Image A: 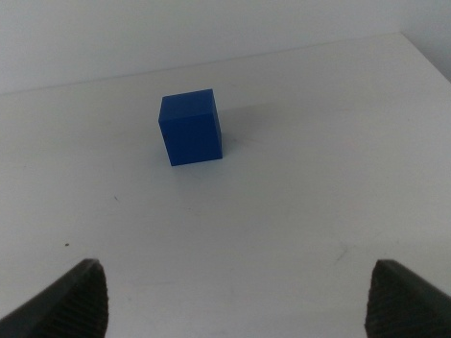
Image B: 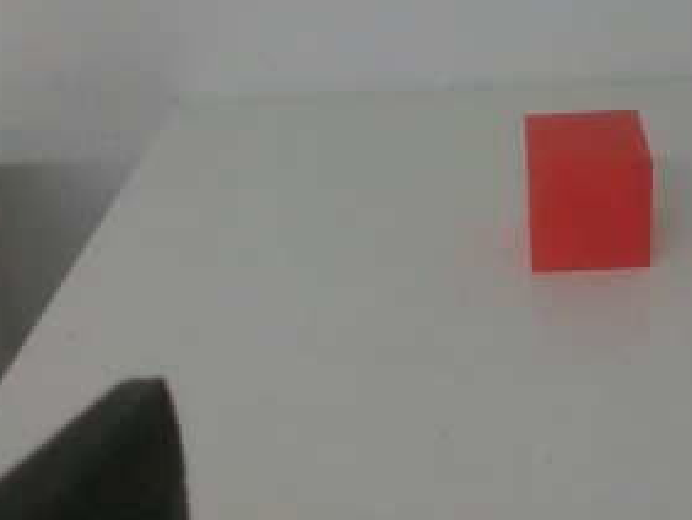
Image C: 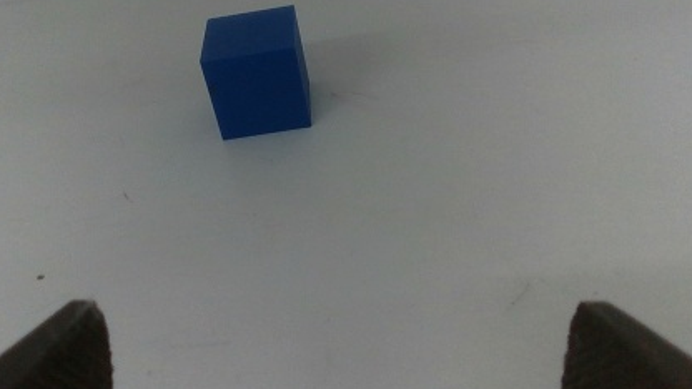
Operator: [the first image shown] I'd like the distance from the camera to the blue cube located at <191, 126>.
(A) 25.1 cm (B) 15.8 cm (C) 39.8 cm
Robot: C
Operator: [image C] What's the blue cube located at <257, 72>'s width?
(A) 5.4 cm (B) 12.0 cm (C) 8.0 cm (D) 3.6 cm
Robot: A
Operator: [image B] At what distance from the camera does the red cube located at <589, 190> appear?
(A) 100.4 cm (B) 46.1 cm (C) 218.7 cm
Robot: B
